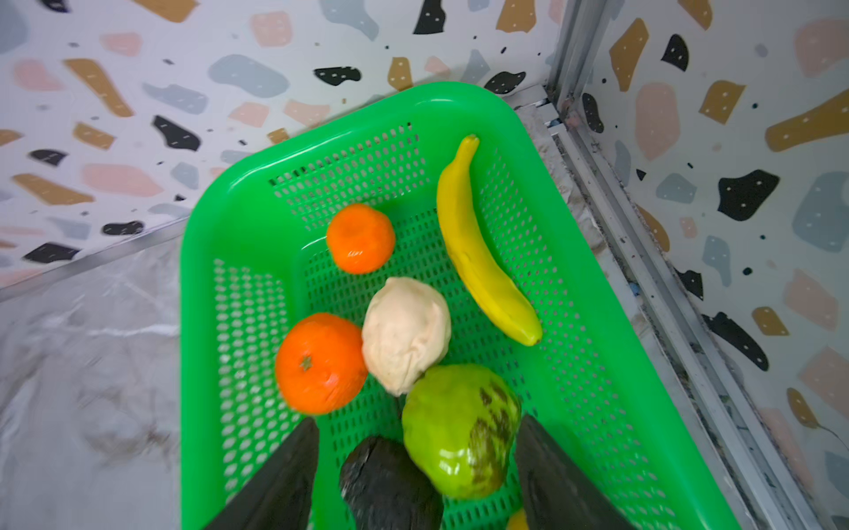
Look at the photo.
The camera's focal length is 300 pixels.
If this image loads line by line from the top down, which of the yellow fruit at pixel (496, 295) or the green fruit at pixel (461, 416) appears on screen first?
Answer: the yellow fruit
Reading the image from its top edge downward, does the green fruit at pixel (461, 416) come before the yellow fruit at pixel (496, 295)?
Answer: no
